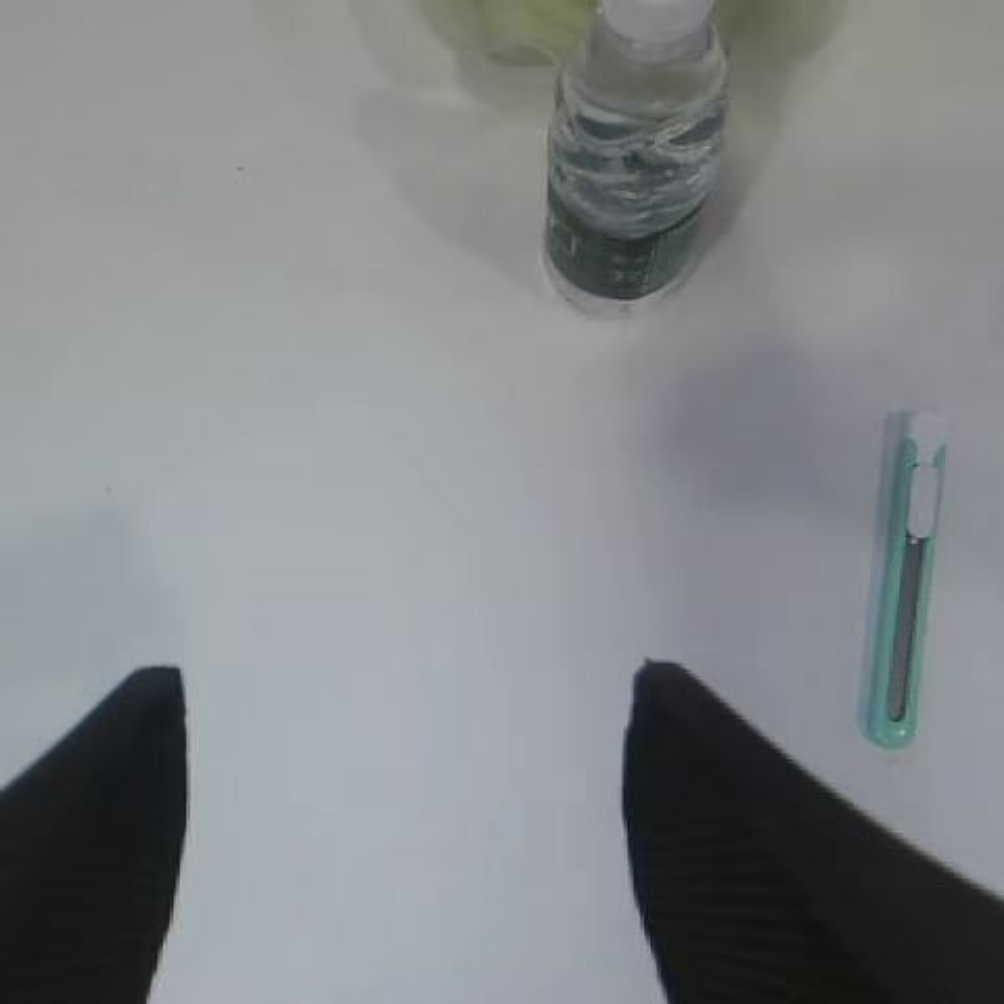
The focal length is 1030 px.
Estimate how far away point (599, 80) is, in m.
0.31
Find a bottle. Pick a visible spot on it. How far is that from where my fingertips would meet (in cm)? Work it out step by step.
Where the fingertips would meet: pixel (404, 738), depth ≈ 12.0 cm
Bottle: pixel (643, 95), depth ≈ 30.7 cm
Ahead = object depth − fingertip depth = 30.7 − 12.0 = 18.7 cm
Right of the fingertips ≈ 7.4 cm
Down from the fingertips ≈ -14.2 cm
Total distance = √(ahead² + right² + down²) = √(18.7² + 7.4² + (-14.2)²) = 24.6 cm
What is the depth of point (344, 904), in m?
0.39
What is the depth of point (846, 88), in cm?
45.7
